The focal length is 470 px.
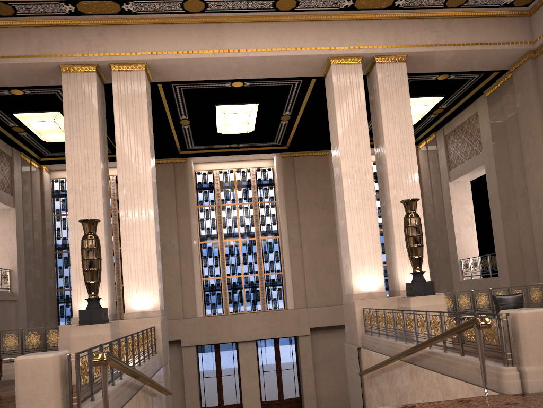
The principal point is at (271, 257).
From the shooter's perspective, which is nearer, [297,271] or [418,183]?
[418,183]

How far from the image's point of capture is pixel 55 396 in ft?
13.8

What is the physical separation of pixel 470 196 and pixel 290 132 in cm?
632

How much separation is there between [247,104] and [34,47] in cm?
528

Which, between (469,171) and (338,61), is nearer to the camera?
(338,61)

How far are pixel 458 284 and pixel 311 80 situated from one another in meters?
8.23

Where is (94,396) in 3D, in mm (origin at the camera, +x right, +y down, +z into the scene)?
(-1826, 1427, 4811)

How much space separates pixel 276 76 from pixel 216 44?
171cm

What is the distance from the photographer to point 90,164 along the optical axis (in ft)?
31.8

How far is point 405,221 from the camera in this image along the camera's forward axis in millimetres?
8867

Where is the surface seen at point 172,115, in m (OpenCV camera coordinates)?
(-2.81, -4.02, 13.19)

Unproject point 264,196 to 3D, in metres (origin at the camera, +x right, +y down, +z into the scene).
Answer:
(-0.27, -2.30, 17.49)

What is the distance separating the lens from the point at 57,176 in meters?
16.8

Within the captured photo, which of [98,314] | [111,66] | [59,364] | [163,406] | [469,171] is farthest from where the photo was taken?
[469,171]

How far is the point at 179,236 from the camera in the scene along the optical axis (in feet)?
53.9

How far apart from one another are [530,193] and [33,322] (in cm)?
1460

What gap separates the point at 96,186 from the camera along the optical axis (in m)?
9.65

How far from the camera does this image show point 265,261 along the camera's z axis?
17264mm

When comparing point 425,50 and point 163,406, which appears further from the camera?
point 425,50

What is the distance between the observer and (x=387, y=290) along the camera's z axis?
17.6m

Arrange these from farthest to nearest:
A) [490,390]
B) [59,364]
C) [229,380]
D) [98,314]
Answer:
[229,380]
[98,314]
[490,390]
[59,364]

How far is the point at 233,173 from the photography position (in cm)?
1745

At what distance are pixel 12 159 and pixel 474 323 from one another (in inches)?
560
